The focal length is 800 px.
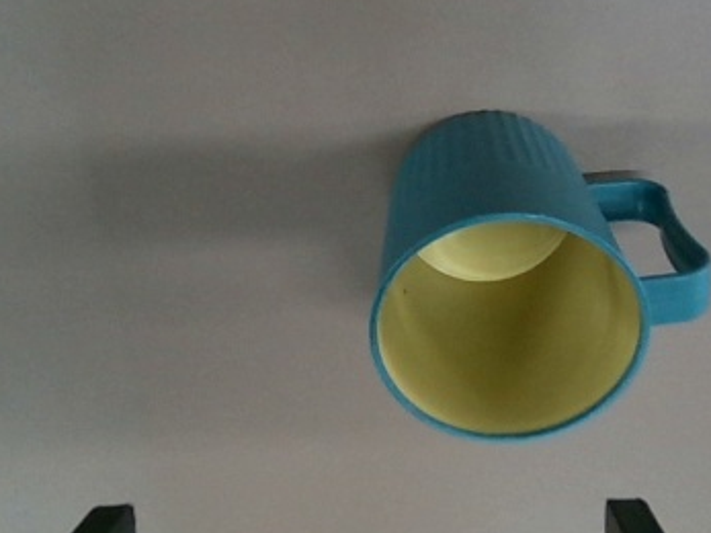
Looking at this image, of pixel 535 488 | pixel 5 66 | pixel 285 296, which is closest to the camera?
pixel 5 66

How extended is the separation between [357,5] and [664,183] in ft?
0.451

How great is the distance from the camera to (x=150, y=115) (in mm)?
306

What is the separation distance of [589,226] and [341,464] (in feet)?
0.683

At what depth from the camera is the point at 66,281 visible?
34.6 cm

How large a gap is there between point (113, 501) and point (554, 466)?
0.217 m

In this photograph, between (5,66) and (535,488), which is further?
(535,488)

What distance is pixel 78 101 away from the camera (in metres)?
0.305

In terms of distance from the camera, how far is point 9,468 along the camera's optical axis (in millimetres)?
402

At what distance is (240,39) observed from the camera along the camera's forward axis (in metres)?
0.288

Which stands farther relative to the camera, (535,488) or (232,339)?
(535,488)

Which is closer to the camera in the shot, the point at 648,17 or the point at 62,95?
the point at 648,17

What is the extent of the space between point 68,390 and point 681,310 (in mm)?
271

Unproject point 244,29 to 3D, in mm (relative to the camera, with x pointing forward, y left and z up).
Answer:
(286, 40, 86)

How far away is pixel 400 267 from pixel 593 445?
196 millimetres

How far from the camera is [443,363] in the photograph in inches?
11.07

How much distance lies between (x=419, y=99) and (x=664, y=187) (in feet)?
0.316

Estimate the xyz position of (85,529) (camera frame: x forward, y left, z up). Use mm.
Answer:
(143, 46, -45)

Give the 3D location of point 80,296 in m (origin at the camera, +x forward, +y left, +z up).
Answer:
(0.349, 0.116, -0.012)

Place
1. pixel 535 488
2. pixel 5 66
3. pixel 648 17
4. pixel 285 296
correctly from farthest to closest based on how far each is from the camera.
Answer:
pixel 535 488, pixel 285 296, pixel 5 66, pixel 648 17

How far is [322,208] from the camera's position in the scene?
0.320 metres

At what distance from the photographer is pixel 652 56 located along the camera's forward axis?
278 millimetres

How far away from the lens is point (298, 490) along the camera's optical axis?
1.302 ft
